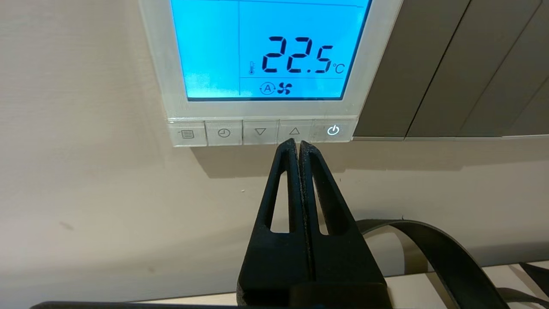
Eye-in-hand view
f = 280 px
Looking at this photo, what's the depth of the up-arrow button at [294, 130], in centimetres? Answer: 13.2 cm
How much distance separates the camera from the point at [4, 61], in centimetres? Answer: 10.9 cm
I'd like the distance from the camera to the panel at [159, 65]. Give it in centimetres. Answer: 10.1 cm
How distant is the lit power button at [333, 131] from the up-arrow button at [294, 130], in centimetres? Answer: 1.9 cm
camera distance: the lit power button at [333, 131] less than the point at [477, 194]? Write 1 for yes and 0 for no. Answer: 1
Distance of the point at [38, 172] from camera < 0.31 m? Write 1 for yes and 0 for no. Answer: 1
